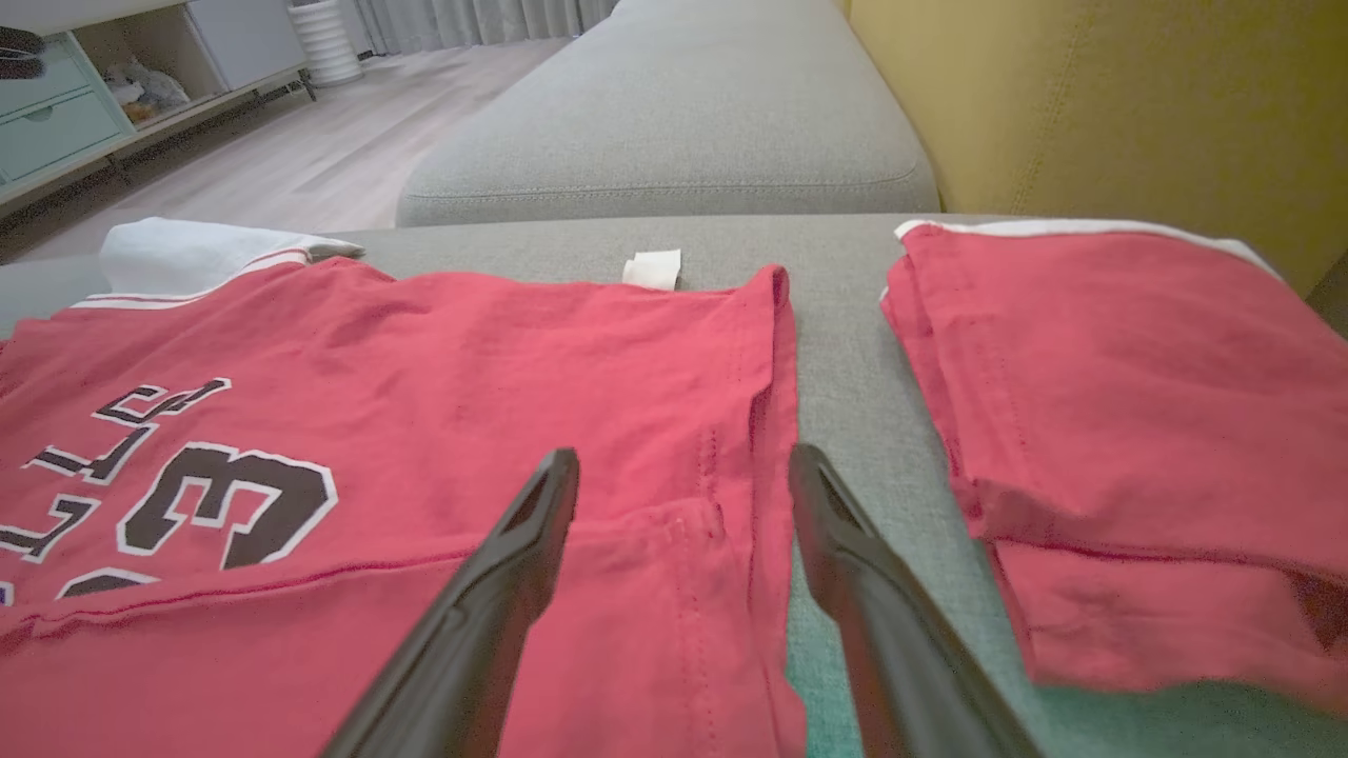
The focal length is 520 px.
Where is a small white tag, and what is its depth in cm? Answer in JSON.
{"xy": [652, 270], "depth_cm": 25.9}
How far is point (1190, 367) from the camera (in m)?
0.141
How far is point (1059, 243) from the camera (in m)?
0.184
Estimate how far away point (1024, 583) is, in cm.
12.3
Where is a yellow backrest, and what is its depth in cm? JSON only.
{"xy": [1105, 105], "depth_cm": 34.6}
